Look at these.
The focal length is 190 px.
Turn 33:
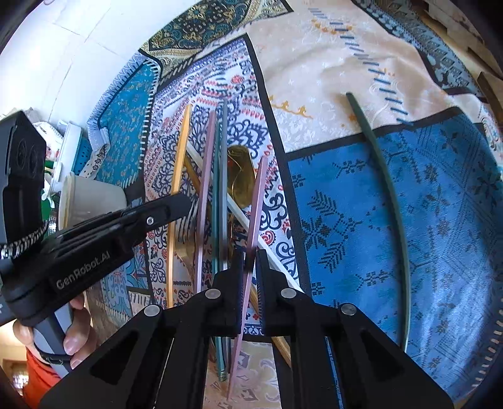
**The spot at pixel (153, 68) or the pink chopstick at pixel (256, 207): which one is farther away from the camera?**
The spot at pixel (153, 68).

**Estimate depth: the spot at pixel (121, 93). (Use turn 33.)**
Roughly 30.5 cm.

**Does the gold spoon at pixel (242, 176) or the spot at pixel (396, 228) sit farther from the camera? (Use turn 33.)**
The gold spoon at pixel (242, 176).

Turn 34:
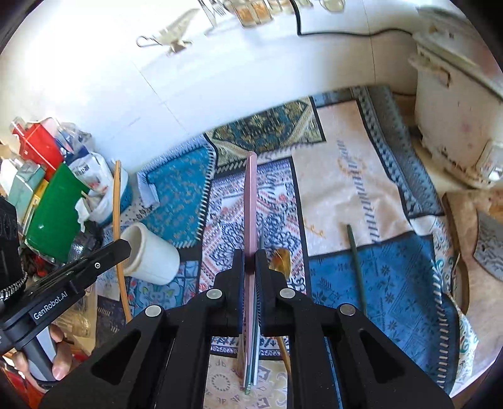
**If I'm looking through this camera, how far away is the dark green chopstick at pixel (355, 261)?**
Roughly 21.9 cm.

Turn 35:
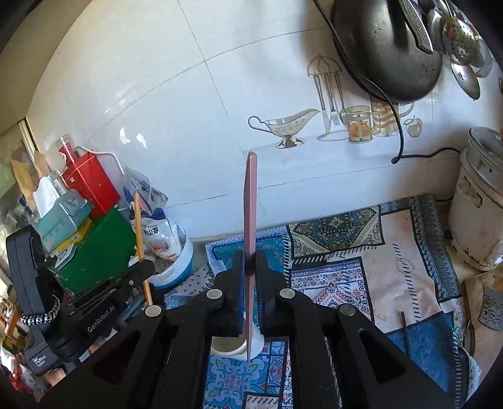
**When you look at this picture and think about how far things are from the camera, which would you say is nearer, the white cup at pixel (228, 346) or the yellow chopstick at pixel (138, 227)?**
The yellow chopstick.

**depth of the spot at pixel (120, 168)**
Roughly 46.6 cm.

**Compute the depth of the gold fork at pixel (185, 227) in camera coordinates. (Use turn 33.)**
Roughly 17.6 cm.

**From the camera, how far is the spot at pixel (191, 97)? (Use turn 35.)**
Roughly 32.6 cm.

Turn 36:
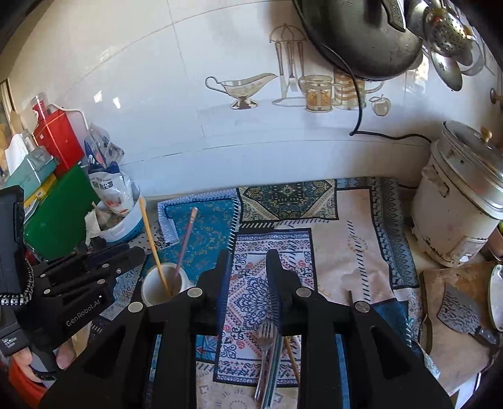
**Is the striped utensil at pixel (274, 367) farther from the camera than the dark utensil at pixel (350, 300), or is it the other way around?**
The dark utensil.

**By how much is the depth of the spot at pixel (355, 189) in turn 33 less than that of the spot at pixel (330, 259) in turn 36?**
25.4 cm.

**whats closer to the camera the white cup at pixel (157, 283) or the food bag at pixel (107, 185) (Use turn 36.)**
The white cup.

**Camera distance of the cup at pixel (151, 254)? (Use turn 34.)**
Roughly 26.9 cm.

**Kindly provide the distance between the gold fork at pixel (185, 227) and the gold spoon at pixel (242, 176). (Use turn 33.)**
Roughly 7.4 cm.

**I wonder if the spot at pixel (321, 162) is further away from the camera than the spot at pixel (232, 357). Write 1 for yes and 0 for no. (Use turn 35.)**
1

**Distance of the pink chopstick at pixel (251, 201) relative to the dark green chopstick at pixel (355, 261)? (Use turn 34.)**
Roughly 18.1 cm.

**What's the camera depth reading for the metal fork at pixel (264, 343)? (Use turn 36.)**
Roughly 27.7 cm.

